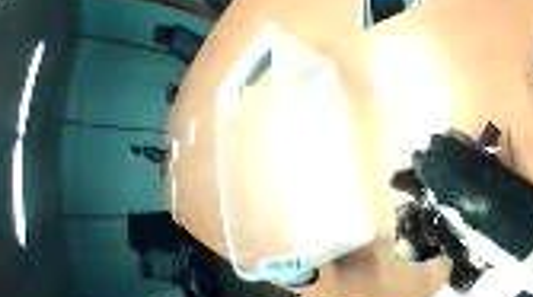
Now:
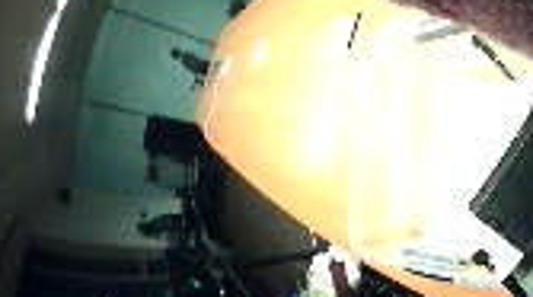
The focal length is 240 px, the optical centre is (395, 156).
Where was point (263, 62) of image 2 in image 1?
[194, 137]
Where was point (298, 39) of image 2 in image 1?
[211, 109]
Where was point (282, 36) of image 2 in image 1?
[202, 110]
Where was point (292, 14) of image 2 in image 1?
[205, 87]
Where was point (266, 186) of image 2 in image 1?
[218, 248]
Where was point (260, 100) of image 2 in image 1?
[199, 172]
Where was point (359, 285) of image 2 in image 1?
out of view
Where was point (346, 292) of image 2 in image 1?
out of view
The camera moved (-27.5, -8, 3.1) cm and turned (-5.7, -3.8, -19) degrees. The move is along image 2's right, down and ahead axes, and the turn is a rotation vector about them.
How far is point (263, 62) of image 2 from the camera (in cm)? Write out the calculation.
Match in image 1: (194, 137)
Lens distortion: too large to triangulate
Depth: about 122.4 cm
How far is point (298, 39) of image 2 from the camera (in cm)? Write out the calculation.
Match in image 1: (211, 109)
Lens distortion: too large to triangulate
Depth: about 102.0 cm
